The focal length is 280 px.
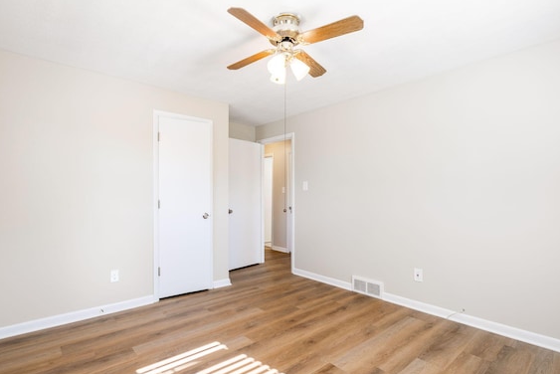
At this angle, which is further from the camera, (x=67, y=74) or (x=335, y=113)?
(x=335, y=113)

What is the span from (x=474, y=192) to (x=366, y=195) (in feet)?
3.57

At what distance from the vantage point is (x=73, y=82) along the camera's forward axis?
263cm

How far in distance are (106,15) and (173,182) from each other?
70.5 inches

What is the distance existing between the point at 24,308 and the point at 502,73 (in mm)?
4612

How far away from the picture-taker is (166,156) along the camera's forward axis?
10.6 feet

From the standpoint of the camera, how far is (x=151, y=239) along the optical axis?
3.12m

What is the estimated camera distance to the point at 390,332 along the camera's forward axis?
252 cm

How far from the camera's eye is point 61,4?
1.76m

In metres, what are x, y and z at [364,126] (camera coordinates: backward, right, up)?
(-3.53, 1.02, 0.73)

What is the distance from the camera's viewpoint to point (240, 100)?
369cm

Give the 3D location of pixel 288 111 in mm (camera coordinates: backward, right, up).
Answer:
(-4202, 122, 1097)

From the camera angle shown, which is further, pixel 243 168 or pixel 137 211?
pixel 243 168

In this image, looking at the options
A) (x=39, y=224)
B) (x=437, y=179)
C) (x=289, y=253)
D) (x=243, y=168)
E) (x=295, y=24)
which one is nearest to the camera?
(x=295, y=24)

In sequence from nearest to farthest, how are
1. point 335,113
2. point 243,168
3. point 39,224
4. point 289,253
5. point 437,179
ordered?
point 39,224
point 437,179
point 335,113
point 243,168
point 289,253

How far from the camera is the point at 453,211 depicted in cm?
282

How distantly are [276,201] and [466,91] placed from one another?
3.88 metres

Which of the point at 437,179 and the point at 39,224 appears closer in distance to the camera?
the point at 39,224

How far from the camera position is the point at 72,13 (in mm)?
1849

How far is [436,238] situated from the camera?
2930 mm

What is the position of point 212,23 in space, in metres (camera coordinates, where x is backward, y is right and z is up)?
(-1.99, -0.48, 1.14)

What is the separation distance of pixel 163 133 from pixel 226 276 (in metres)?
1.99

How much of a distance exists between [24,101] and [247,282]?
10.1ft
